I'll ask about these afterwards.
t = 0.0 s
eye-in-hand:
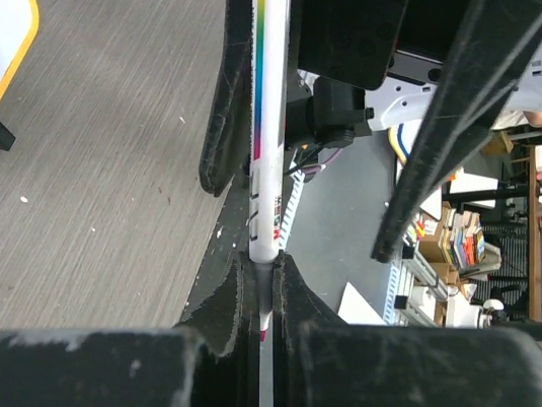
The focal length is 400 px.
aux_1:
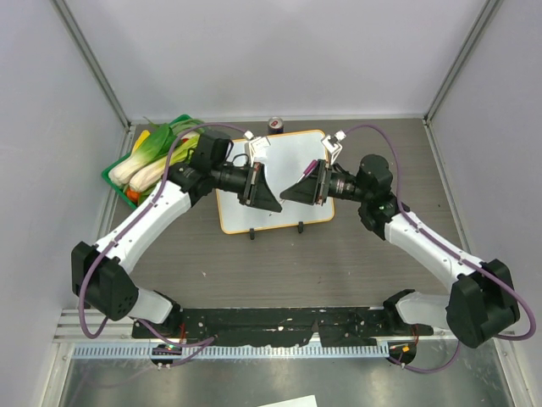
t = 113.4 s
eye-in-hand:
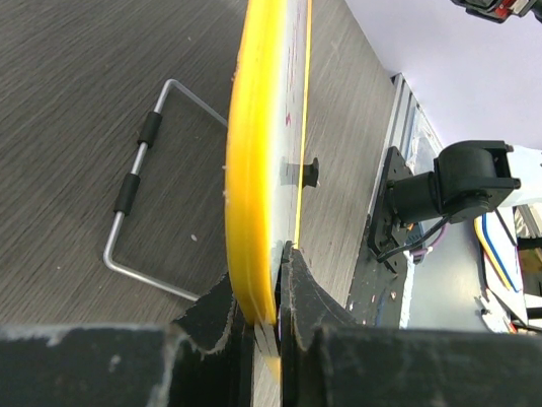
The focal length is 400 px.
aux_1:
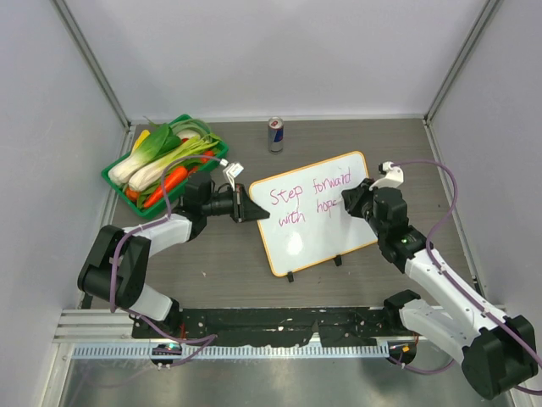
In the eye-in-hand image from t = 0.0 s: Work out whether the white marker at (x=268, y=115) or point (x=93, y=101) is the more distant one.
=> point (x=93, y=101)
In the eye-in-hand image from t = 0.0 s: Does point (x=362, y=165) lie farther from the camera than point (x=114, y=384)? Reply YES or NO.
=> YES
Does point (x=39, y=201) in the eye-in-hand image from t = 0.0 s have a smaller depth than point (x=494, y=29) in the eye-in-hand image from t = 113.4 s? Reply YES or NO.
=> YES
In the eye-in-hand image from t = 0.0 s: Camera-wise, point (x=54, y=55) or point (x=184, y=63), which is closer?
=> point (x=54, y=55)
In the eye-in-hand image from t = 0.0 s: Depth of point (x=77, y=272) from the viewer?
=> 34.4 cm
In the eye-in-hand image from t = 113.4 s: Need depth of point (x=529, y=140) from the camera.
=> 75.1 cm
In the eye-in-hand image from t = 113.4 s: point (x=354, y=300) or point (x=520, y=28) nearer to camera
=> point (x=354, y=300)
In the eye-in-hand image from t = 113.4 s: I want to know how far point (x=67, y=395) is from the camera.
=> 3.0 cm
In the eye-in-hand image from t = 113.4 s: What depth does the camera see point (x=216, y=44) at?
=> 35.9 cm
